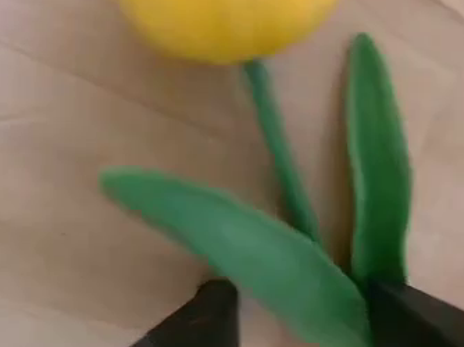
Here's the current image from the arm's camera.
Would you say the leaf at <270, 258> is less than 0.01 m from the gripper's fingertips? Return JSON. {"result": false}
